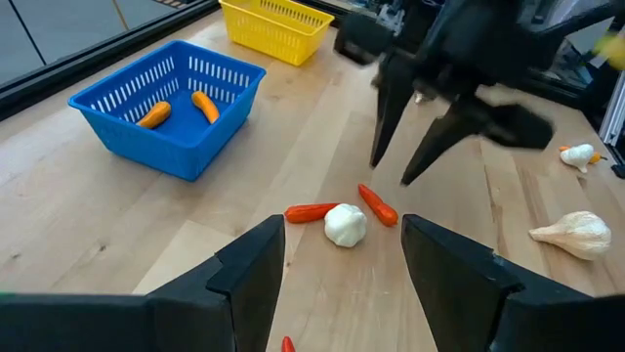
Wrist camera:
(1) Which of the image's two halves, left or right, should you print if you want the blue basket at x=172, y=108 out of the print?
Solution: right
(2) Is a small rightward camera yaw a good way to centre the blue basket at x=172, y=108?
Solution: no
